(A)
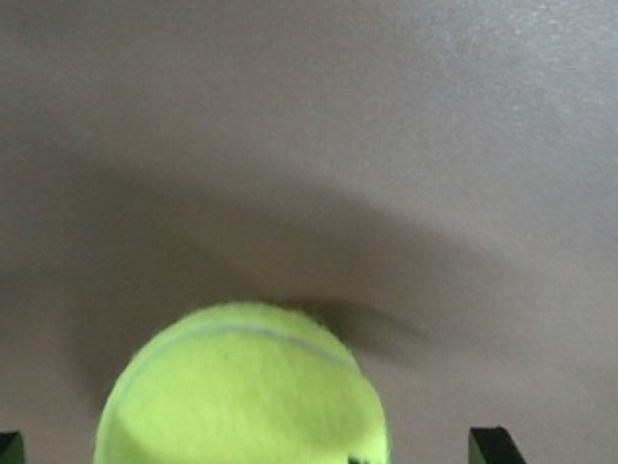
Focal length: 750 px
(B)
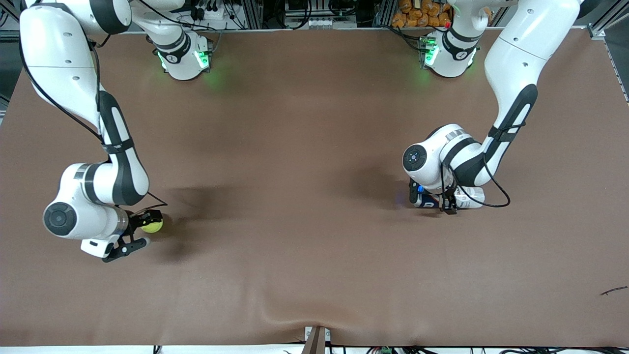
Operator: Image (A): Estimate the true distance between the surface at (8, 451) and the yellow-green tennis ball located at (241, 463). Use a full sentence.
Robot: Going straight from the surface at (8, 451) to the yellow-green tennis ball located at (241, 463) covers 0.044 m.
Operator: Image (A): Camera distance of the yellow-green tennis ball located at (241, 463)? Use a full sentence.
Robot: The distance from the camera to the yellow-green tennis ball located at (241, 463) is 0.151 m.
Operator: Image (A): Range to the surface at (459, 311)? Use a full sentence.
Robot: The camera is separated from the surface at (459, 311) by 0.199 m.
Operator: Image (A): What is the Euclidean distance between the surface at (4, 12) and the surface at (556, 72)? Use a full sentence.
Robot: The direct distance between the surface at (4, 12) and the surface at (556, 72) works out to 0.132 m.
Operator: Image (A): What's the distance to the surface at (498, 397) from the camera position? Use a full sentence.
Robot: In camera coordinates, the surface at (498, 397) has a depth of 0.207 m.
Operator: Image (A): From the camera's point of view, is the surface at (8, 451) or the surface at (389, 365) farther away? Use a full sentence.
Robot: Between the surface at (389, 365) and the surface at (8, 451), the more distant from the lens is the surface at (389, 365).
